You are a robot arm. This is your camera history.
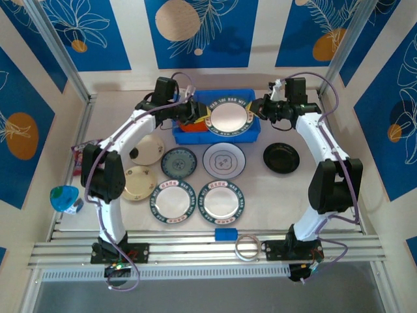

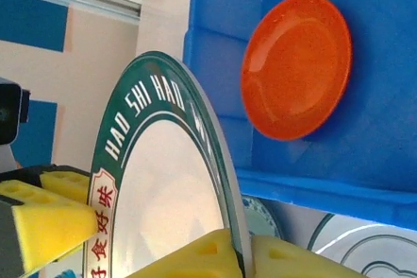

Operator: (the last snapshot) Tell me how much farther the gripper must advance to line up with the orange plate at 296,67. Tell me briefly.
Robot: 30.6 cm ahead.
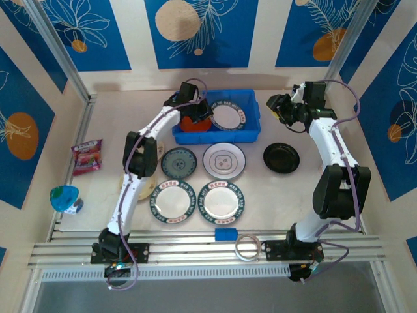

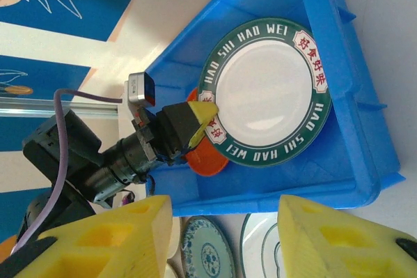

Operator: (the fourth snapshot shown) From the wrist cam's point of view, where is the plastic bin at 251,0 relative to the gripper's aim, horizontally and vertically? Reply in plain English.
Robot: Needs 3.0 cm right and 4.4 cm up to point at the plastic bin at 251,0.
